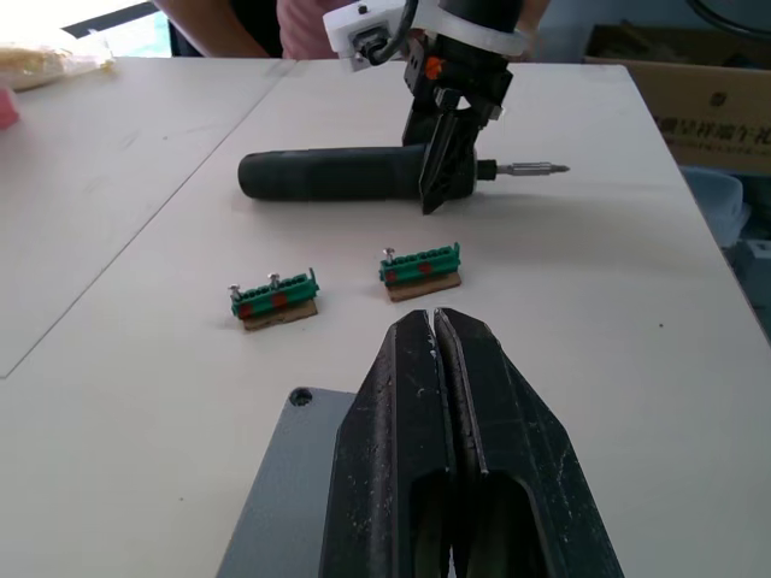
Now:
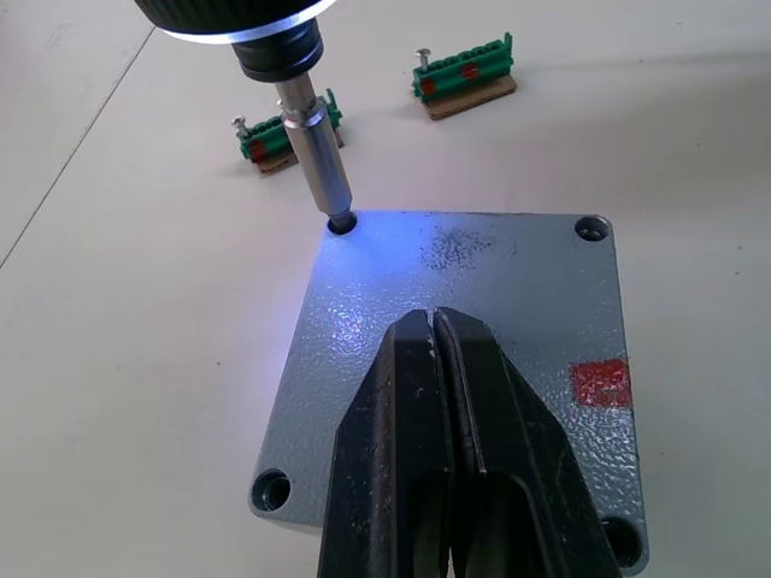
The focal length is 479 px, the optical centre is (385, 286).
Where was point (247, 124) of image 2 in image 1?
[240, 290]
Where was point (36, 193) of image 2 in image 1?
[46, 320]
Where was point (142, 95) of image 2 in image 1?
[156, 246]
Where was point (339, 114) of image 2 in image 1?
[316, 288]
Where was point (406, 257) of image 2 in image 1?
hidden
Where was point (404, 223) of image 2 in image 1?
hidden
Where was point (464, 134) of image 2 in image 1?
hidden
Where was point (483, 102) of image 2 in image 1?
[434, 292]
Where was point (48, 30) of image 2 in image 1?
[88, 179]
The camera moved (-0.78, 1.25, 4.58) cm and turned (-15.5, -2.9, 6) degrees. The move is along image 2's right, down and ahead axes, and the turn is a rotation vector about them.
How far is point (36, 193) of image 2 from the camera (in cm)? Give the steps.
In image 1: (46, 320)
Lens distortion: small
With the camera's turn undone = (46, 320) rotated by (15.5, 2.9, -6) degrees = (77, 224)
Shift in x = 77 − 36 = 41 px
Pixels from centre = 77 − 385 = -308 px
Depth = (focal length × move right − pixels from centre × move ahead) ÷ shift = (479 × (-0.78) − (-308) × 4.58) ÷ 41 = (-373.62 − (-1410.64)) ÷ 41 = 1037.02 ÷ 41 = 25.3 cm
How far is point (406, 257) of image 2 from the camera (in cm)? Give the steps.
In image 1: hidden, so can't triangulate
Estimated depth ≈ 12.2 cm
